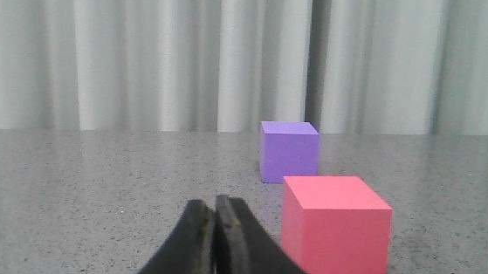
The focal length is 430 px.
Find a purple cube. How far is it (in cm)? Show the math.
Position in the image: (289, 151)
Edge pixels: (260, 152), (318, 152)
Apparent size = 318 − 260 = 58 px
Real size ≈ 6.5 cm
Distance from the camera = focal length × real size ÷ apparent size = 430 × 6.5 ÷ 58 = 48.2 cm
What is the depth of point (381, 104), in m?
0.747
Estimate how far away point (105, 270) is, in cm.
31.7
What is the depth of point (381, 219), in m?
0.287
